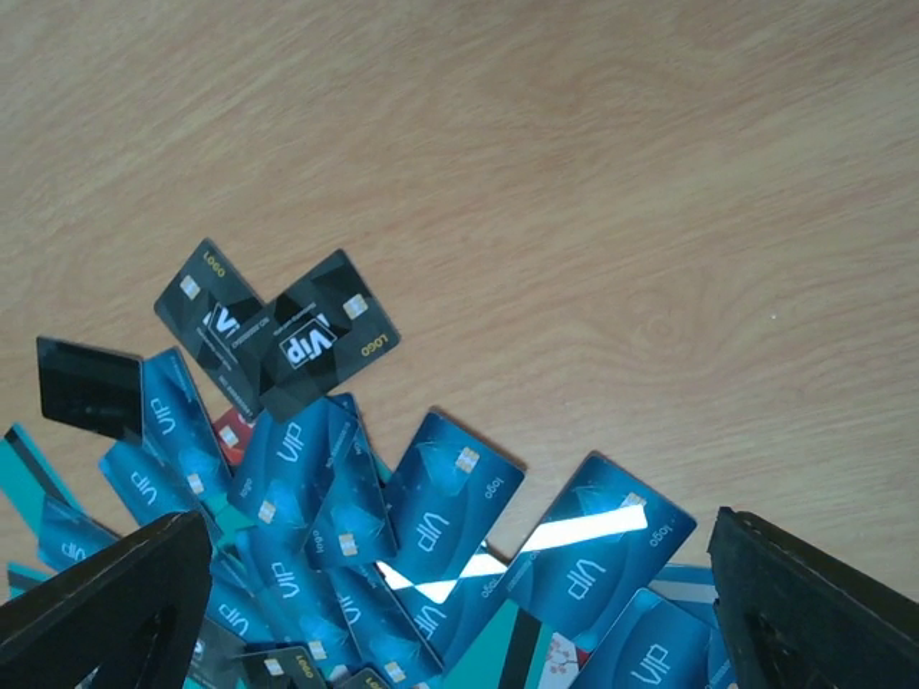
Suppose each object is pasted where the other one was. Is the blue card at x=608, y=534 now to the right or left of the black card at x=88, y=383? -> left
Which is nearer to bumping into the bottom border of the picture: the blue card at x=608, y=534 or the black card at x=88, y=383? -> the blue card
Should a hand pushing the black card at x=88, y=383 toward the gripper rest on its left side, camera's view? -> yes
